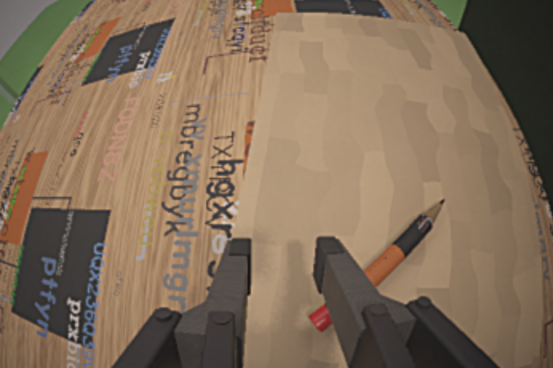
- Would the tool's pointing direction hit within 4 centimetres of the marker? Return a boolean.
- False
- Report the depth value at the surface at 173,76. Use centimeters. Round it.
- 29 centimetres.
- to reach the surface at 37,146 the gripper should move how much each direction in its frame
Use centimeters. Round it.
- Left: 31 centimetres; up: 4 centimetres; forward: 18 centimetres.
